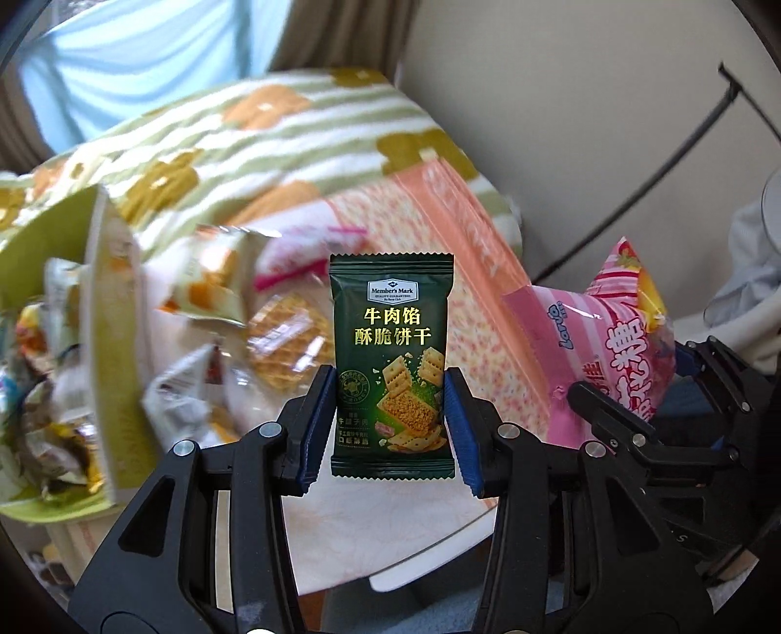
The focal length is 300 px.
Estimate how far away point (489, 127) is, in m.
0.819
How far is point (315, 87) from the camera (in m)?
0.820
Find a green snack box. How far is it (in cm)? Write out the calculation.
Position in the image: (389, 300)
Endpoints: (337, 366), (444, 366)
Apparent span = 444 - 337 = 107 px
Actual span ≈ 4.0 cm
Depth = focal length · actual span / apparent span = 300 · 4.0 / 107 = 11.2 cm
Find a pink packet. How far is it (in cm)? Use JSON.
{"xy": [608, 335], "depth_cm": 11.9}
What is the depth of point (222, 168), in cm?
58.3
